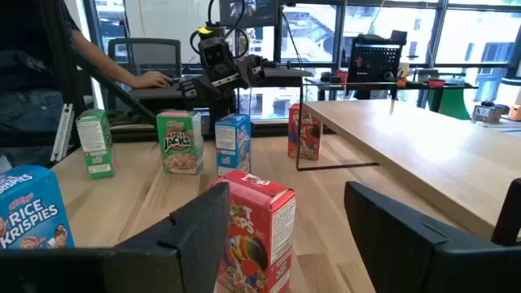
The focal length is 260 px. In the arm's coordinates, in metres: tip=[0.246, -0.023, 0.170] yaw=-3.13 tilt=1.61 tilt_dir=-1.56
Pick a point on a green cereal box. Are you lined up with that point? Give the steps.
Green cereal box: pixel (180, 134)
Spot straight below the gripper: below the image
Error right in the image: about -0.177 m
Error up in the image: about 0.393 m
Image right, in the arm's axes = (cos(yaw), sin(yaw)) = (cos(-3.13), sin(-3.13)) = (-1.000, -0.012)
Image up, in the arm's axes = (-sin(yaw), cos(yaw)) = (0.012, -1.000)
Move = error right * image right + error up * image up = -0.177 * (-1.000, -0.012) + 0.393 * (0.012, -1.000) = (0.182, -0.391) m
New position = tip + move = (0.246, -0.023) + (0.182, -0.391) = (0.428, -0.414) m
Length of the move = sqrt(0.182^2 + (-0.391)^2) = 0.431 m
Lined up (within 0.02 m)? 0.431 >= 0.02, so no
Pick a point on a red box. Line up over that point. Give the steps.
Red box: pixel (256, 261)
Spot straight below the gripper: below the image
Error right in the image: about -0.018 m
Error up in the image: about 0.100 m
Image right, in the arm's axes = (cos(yaw), sin(yaw)) = (cos(-3.13), sin(-3.13)) = (-1.000, -0.012)
Image up, in the arm's axes = (-sin(yaw), cos(yaw)) = (0.012, -1.000)
Move = error right * image right + error up * image up = -0.018 * (-1.000, -0.012) + 0.100 * (0.012, -1.000) = (0.019, -0.100) m
New position = tip + move = (0.246, -0.023) + (0.019, -0.100) = (0.265, -0.123) m
Length of the move = sqrt(0.019^2 + (-0.100)^2) = 0.102 m
Lined up before moving (within 0.02 m)? 0.102 >= 0.02, so no
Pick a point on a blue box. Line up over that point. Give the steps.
Blue box: pixel (35, 228)
Spot straight below the gripper: below the image
Error right in the image: about -0.237 m
Error up in the image: about 0.120 m
Image right, in the arm's axes = (cos(yaw), sin(yaw)) = (cos(-3.13), sin(-3.13)) = (-1.000, -0.012)
Image up, in the arm's axes = (-sin(yaw), cos(yaw)) = (0.012, -1.000)
Move = error right * image right + error up * image up = -0.237 * (-1.000, -0.012) + 0.120 * (0.012, -1.000) = (0.238, -0.117) m
New position = tip + move = (0.246, -0.023) + (0.238, -0.117) = (0.484, -0.140) m
Length of the move = sqrt(0.238^2 + (-0.117)^2) = 0.265 m
Lined up before moving (within 0.02 m)? 0.265 >= 0.02, so no
